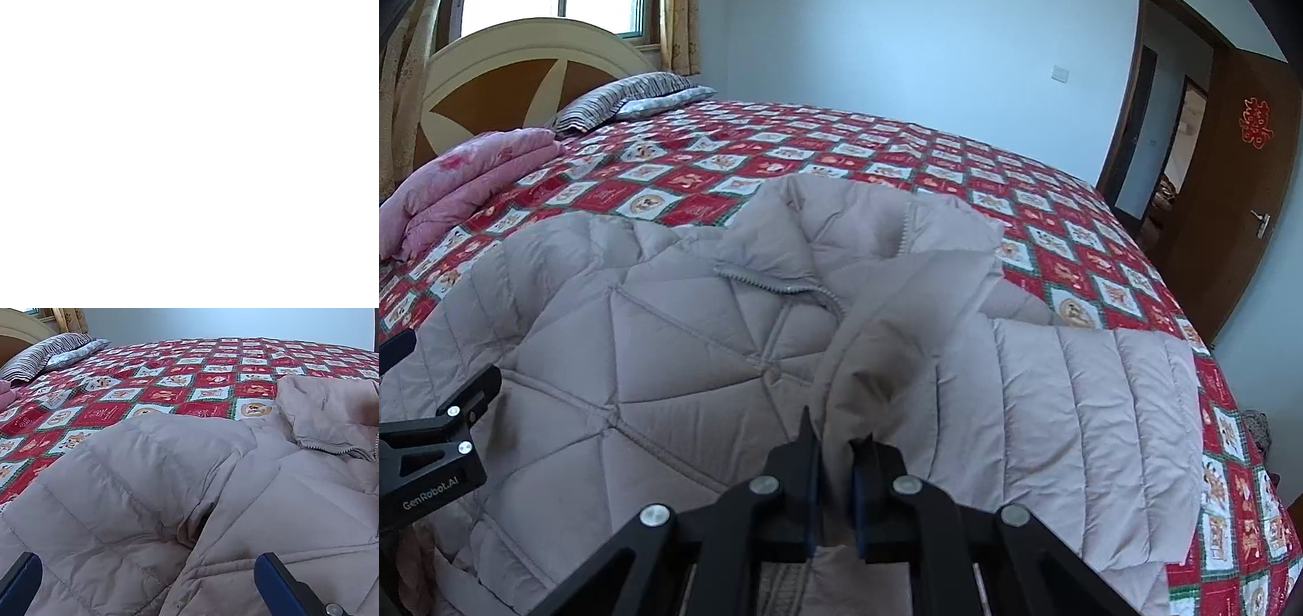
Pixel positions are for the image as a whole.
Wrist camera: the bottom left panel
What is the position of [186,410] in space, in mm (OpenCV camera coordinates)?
(-4, -92, 453)

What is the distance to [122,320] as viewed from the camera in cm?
201.8

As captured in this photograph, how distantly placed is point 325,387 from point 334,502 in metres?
0.254

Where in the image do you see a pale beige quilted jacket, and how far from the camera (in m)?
[290,519], 0.142 m

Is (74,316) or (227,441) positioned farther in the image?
(74,316)

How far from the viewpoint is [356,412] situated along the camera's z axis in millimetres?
325

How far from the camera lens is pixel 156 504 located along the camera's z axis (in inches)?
7.64

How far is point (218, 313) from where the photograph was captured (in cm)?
186.7

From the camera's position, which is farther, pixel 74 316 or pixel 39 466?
pixel 74 316

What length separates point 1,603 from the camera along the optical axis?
0.058 meters

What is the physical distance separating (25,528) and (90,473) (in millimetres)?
73

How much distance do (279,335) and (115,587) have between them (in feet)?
7.257

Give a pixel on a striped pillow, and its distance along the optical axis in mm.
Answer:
(45,356), 1019 mm

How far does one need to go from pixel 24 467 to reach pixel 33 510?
0.203 metres

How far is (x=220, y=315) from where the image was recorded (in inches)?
73.86

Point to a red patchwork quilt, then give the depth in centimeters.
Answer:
(166, 389), 55.1 centimeters

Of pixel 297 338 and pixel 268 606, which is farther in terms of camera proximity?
pixel 297 338

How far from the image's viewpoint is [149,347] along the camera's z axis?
3.742 ft

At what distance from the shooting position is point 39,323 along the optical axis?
1.257m

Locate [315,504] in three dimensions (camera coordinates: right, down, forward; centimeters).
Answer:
(8.2, 2.5, 15.0)
